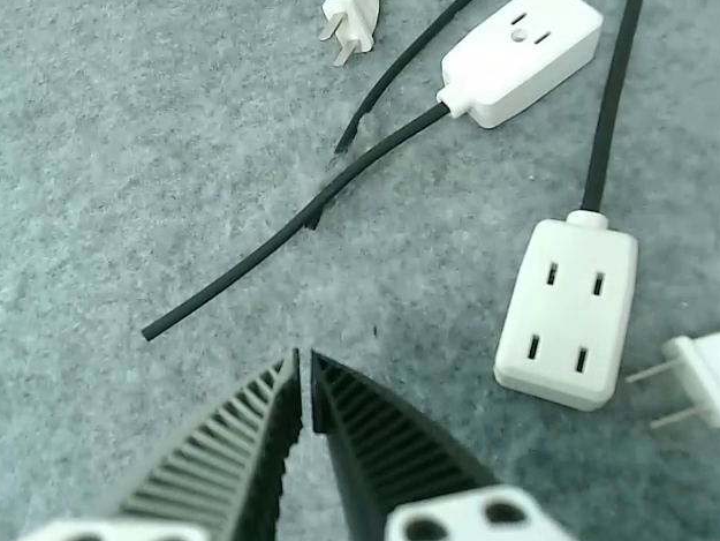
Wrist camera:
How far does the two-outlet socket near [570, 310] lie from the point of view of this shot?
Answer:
That's 5.5 in.
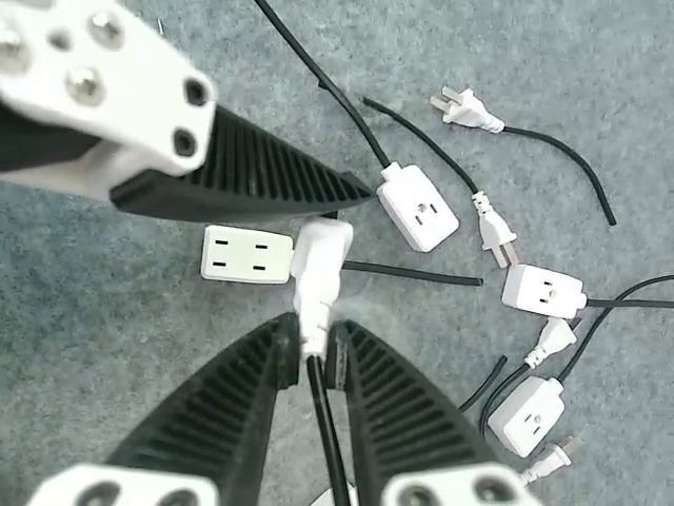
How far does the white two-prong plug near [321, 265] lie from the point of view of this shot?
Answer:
That's 5.5 in.
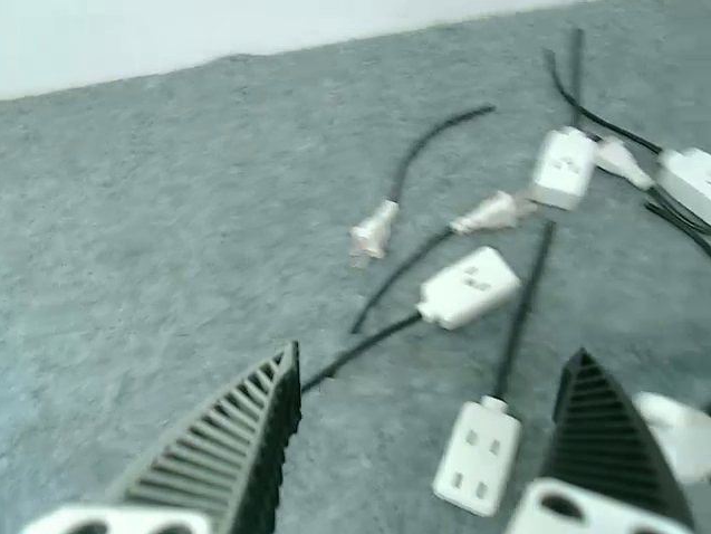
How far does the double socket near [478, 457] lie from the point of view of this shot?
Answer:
That's 9.8 in.
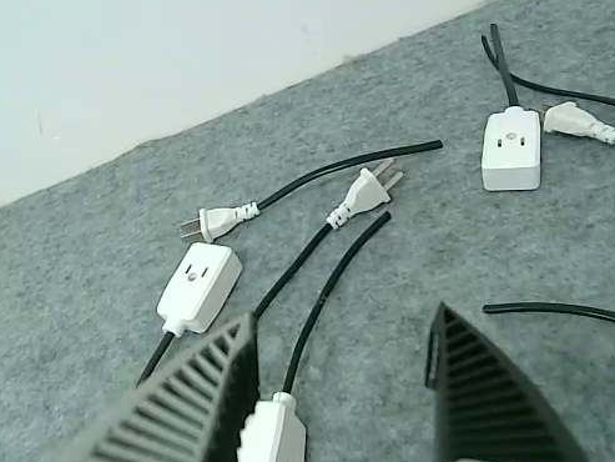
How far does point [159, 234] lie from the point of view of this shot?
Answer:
That's 15.4 in.
